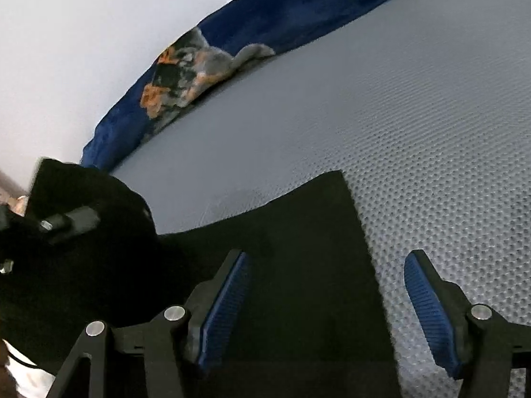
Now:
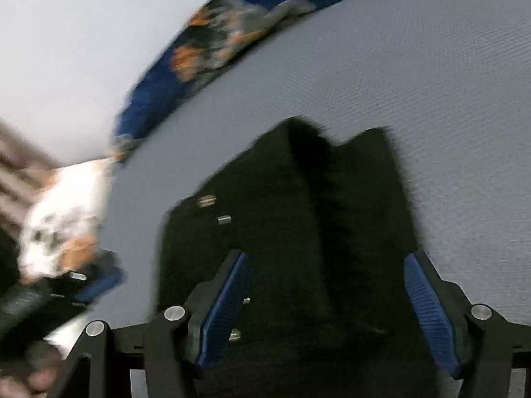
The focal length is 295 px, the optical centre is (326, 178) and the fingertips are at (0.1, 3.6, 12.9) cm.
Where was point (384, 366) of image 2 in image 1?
[360, 374]
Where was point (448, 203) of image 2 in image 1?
[404, 234]
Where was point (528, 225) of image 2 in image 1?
[486, 248]
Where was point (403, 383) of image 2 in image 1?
[376, 391]
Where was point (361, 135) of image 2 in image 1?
[320, 177]
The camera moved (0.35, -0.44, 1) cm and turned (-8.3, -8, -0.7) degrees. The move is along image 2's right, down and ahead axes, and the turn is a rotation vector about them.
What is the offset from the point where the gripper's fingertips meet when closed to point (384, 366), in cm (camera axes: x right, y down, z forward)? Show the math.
Same point in image 1: (360, 374)
Lens distortion: too large to triangulate
Depth by eye ≈ 14.5 cm
Right of the camera ≈ 3.4 cm
Down from the camera ≈ 11.0 cm
Offset = (right, down, depth) - fingertips = (3.4, 11.0, 14.5) - (0.1, 3.6, 12.9) = (3.3, 7.4, 1.6) cm
Is that point where the fingertips would close? no
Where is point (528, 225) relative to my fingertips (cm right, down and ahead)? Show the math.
Same point in image 1: (486, 248)
Lens distortion: too large to triangulate
Depth by eye ≈ 14.5 cm
Right of the camera ≈ 12.1 cm
Down from the camera ≈ 2.8 cm
Offset = (right, down, depth) - fingertips = (12.1, 2.8, 14.5) - (0.1, 3.6, 12.9) = (12.0, -0.8, 1.6) cm
Is that point where the fingertips would close? no
